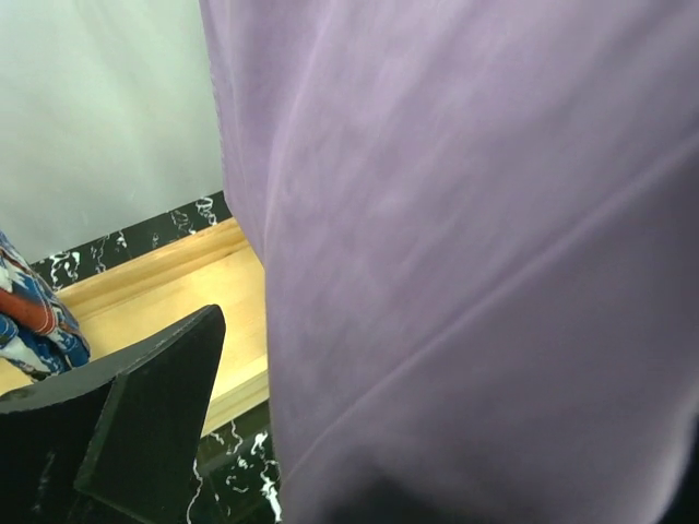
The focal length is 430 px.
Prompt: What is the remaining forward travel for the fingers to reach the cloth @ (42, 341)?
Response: 7.7 cm.

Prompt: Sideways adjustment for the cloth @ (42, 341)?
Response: 22.8 cm to the left.

